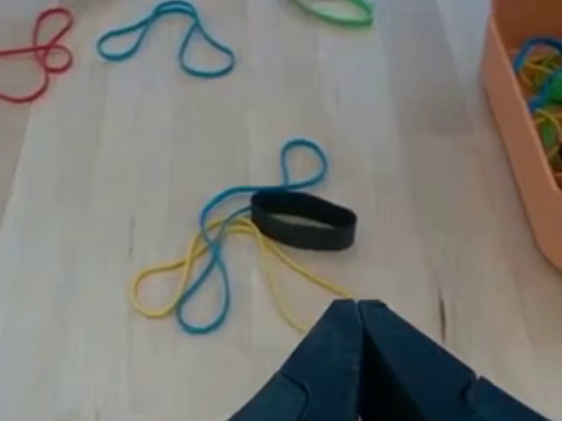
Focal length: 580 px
### Find the real distance, not the image one, between point (172, 391) and point (532, 11).
approx. 32.1 cm

### distance from camera to point (389, 97)?
approx. 38.1 cm

### Distance of point (172, 391) from the lens?
approx. 27.2 cm

### Check if point (193, 295) is closer to camera than point (532, 11). (Y/N)
Y

### Which sits closer to the camera, point (343, 223) or point (8, 56), in this frame?
point (343, 223)

### How far apart, point to point, are point (193, 295) and point (343, 223)?
approx. 8.8 cm

